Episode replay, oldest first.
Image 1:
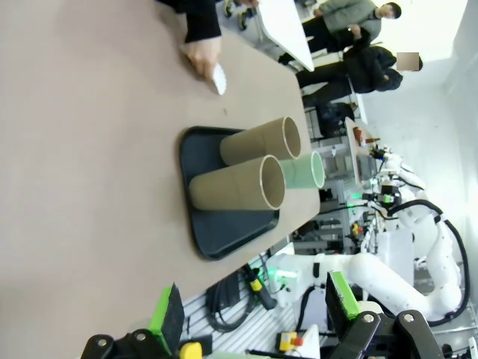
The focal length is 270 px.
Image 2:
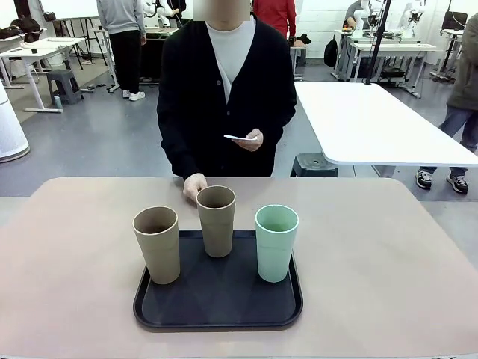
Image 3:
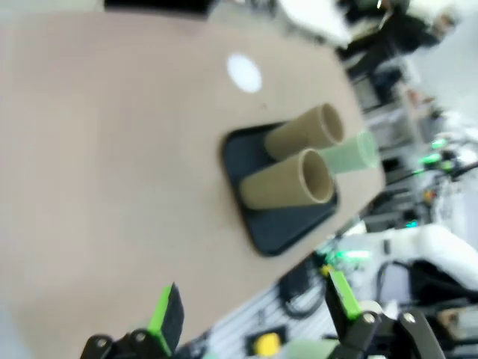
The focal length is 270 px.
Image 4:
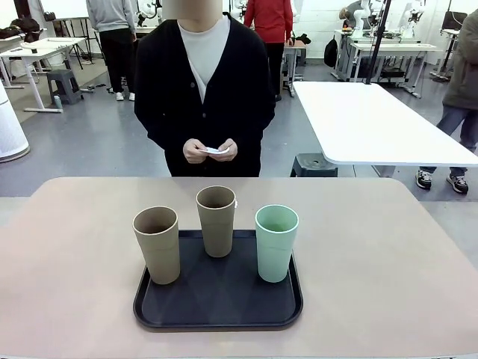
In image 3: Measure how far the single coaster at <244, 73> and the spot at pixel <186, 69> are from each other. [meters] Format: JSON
{"answer_m": 0.157}
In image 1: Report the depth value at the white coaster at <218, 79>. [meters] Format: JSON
{"answer_m": 0.598}
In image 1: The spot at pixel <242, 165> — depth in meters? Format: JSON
{"answer_m": 0.433}
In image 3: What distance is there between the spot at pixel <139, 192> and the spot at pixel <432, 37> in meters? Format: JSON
{"answer_m": 2.662}
